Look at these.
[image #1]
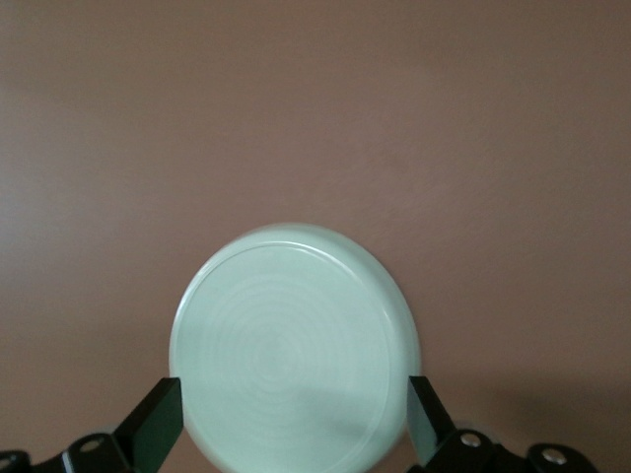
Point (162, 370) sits 312 millimetres from the camera.
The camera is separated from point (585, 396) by 213 millimetres.
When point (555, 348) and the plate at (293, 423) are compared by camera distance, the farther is the plate at (293, 423).
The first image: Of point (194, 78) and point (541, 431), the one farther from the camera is point (194, 78).
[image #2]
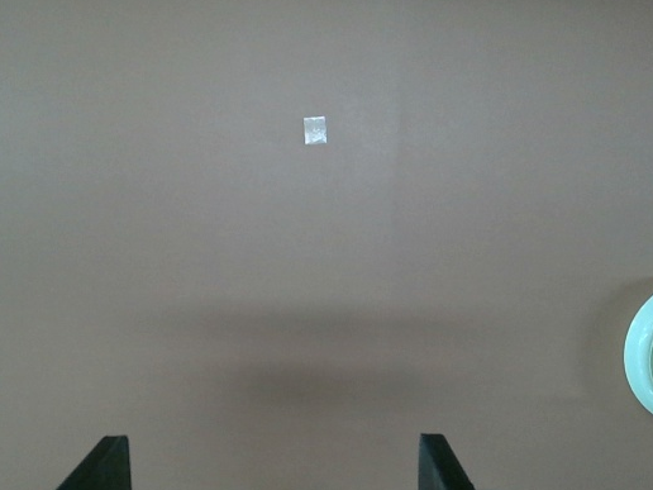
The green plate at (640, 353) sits 549 millimetres from the camera.
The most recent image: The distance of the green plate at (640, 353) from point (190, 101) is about 575 millimetres.
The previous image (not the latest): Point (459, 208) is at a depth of 246 millimetres.
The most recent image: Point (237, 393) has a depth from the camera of 575 millimetres.
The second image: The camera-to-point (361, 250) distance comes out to 561 millimetres.
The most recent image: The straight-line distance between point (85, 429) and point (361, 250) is 404 millimetres.
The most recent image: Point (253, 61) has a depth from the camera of 548 millimetres.
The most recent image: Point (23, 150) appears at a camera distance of 560 millimetres.
